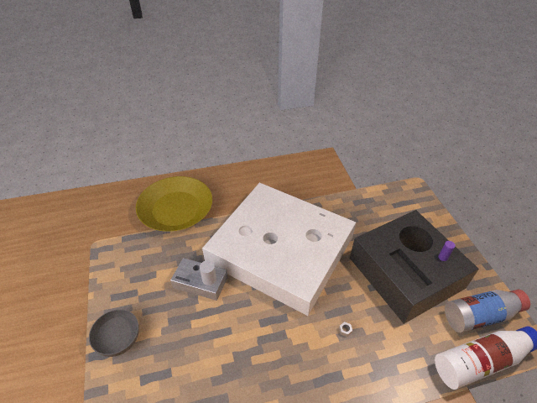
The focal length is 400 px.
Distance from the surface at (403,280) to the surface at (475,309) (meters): 0.099
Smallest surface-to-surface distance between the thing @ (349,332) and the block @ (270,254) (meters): 0.046
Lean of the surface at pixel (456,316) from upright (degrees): 0
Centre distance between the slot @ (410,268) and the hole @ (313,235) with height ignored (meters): 0.149
